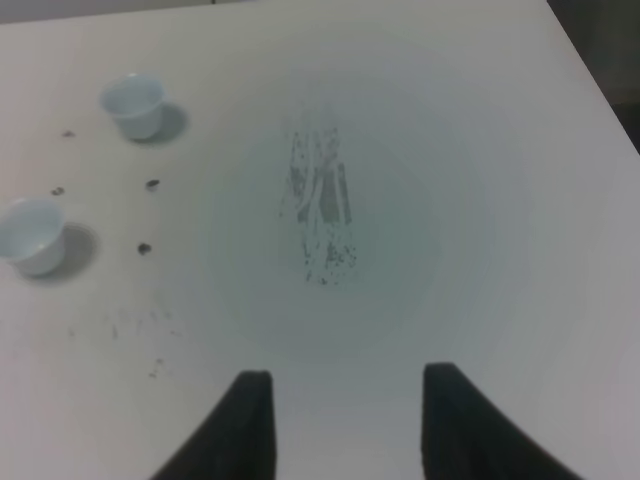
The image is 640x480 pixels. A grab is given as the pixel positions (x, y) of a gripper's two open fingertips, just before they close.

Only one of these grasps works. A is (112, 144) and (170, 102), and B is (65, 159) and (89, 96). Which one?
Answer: A

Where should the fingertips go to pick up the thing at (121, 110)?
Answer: [[95, 133], [183, 110]]

